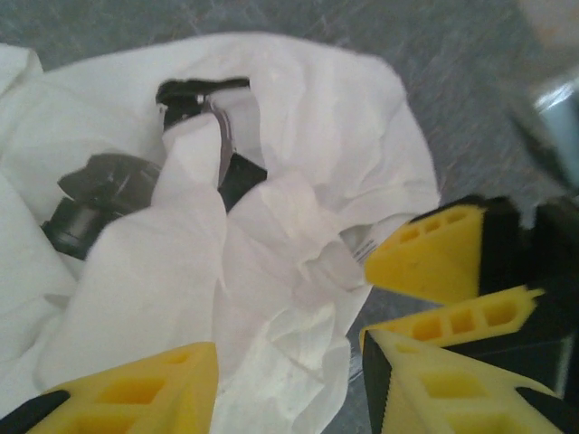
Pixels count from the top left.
farther-by the spot at pixel [430, 138] vs the spot at pixel [265, 240] ... 17 centimeters.
depth difference (the spot at pixel [337, 163] farther than the spot at pixel [253, 373]) ... 12 centimeters.
depth to the spot at pixel [65, 199] ... 21 centimeters.
measured distance the spot at pixel [370, 202] to the spot at pixel [65, 199] ... 22 centimeters.
range the spot at pixel [253, 373] to the spot at pixel [430, 138] ... 31 centimeters.
the spot at pixel [434, 122] observed depth ... 39 centimeters.
the spot at pixel [370, 202] depth estimate ... 30 centimeters.
the spot at pixel [434, 122] to the spot at pixel [337, 163] dist ... 16 centimeters.
